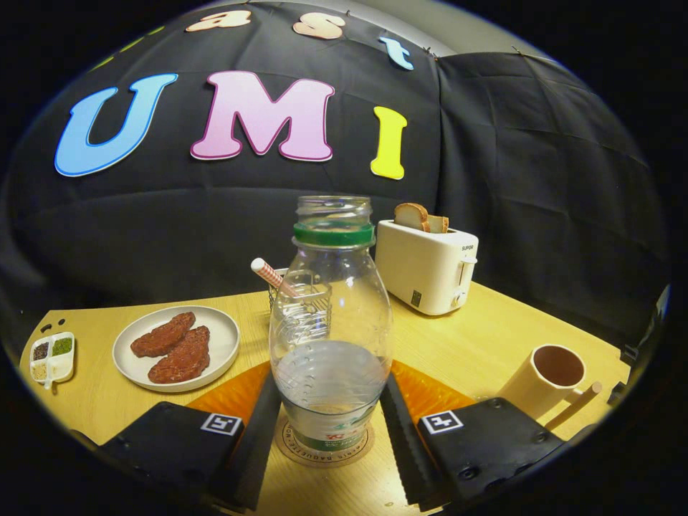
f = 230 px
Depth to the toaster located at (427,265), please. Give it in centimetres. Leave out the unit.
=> 38.8
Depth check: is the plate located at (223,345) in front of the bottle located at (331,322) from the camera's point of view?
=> no
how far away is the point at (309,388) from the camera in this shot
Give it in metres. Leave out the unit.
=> 0.086
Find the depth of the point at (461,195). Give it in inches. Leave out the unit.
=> 36.5
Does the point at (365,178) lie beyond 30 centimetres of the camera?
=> yes
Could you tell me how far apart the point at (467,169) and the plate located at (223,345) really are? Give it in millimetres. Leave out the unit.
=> 1116
